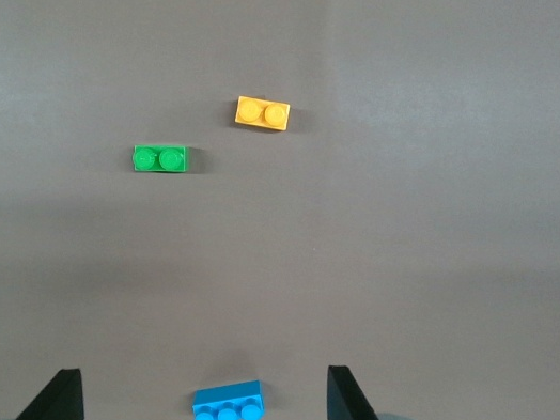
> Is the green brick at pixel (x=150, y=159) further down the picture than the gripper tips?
no
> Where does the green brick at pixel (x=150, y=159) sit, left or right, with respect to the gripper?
left
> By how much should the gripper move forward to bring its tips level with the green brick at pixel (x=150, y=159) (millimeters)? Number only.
342
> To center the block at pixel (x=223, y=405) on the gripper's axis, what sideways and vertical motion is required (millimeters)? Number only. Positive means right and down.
(-3, 224)
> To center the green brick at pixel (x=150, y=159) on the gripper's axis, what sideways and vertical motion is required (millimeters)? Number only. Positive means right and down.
(-90, -103)
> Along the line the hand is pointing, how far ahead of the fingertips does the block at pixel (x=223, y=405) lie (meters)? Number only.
0.37
